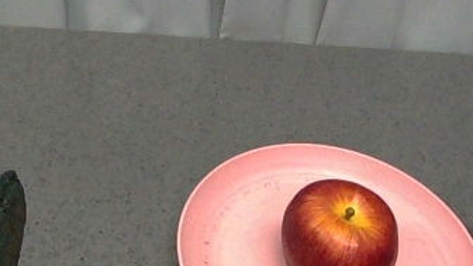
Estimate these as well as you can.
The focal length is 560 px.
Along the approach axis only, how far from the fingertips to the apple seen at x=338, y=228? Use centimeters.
about 19.6 centimeters
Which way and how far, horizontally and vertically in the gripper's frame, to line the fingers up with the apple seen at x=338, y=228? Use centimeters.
8.0 centimeters to the right, then 19.7 centimeters down
